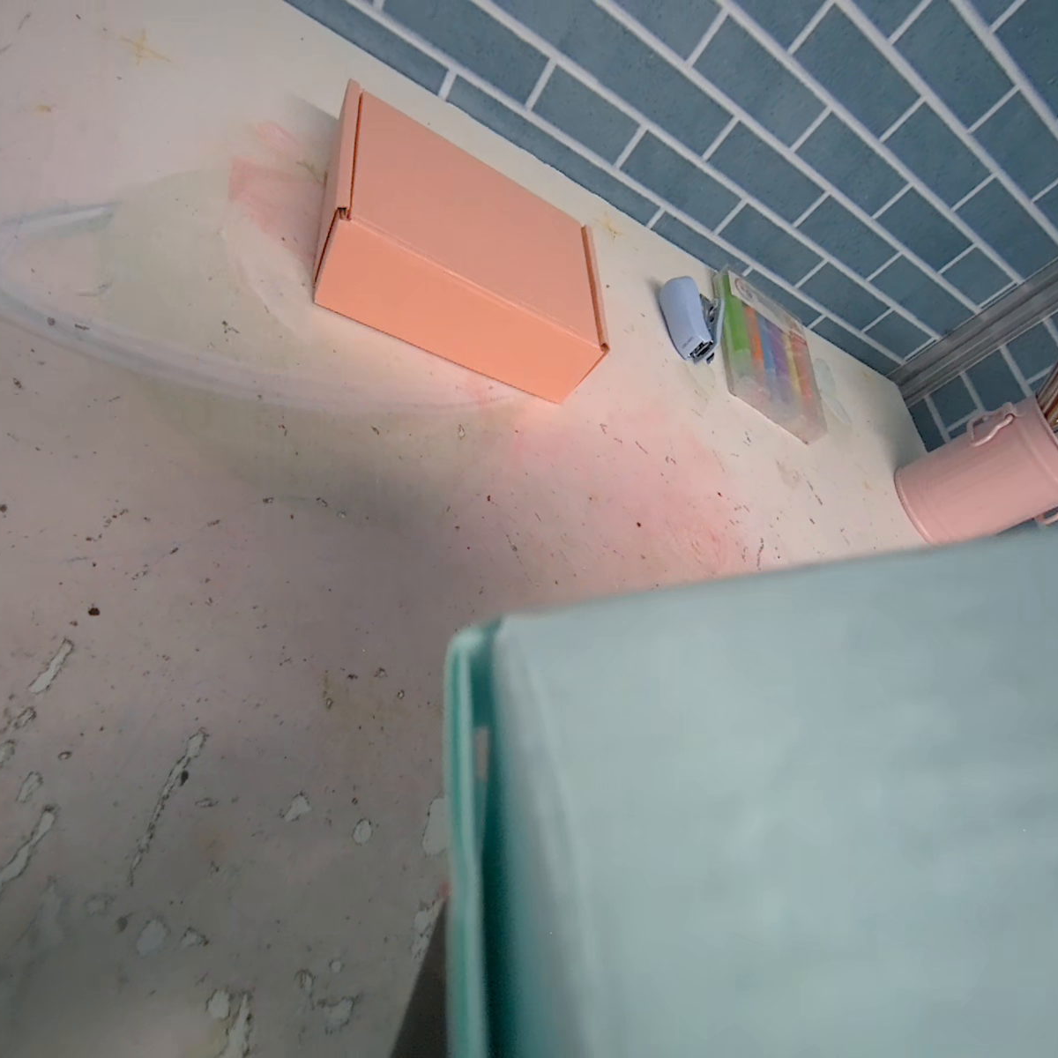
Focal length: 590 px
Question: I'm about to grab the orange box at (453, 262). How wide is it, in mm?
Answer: 156 mm

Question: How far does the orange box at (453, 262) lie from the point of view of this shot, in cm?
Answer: 28.5 cm

